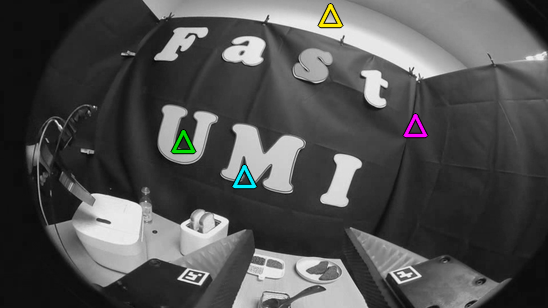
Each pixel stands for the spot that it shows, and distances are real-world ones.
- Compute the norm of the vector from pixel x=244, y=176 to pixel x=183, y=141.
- Approx. 37.9 cm.
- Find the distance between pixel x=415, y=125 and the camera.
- Approx. 92.2 cm.
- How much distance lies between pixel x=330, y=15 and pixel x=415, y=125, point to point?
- Approx. 112.3 cm.
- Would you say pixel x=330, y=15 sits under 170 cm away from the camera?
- Yep.
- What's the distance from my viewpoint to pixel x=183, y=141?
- Approx. 87.3 cm.
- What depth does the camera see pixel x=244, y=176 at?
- Approx. 88.7 cm.
